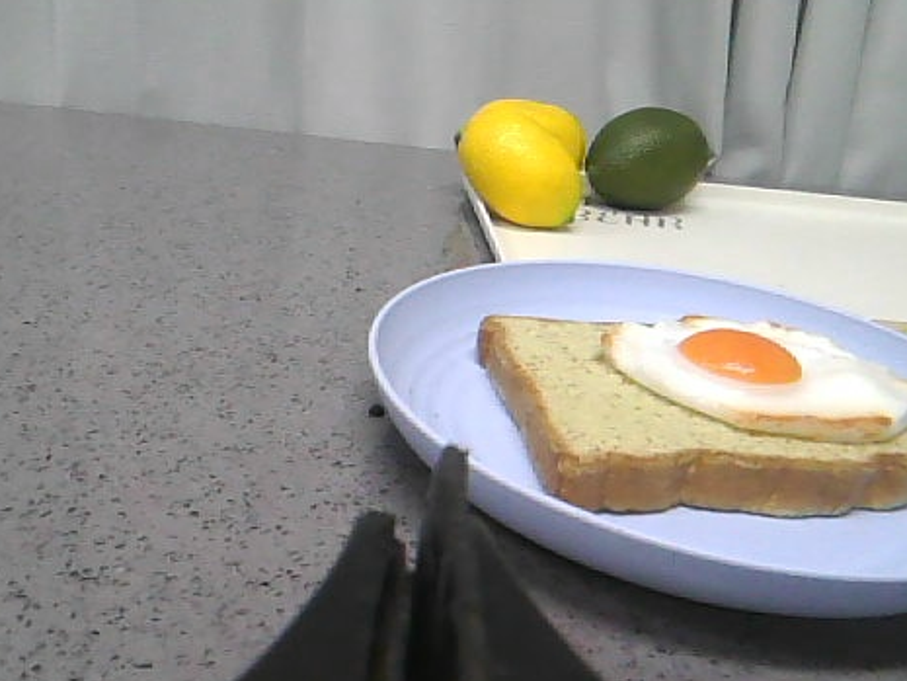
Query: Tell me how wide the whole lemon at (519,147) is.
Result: about 7 centimetres
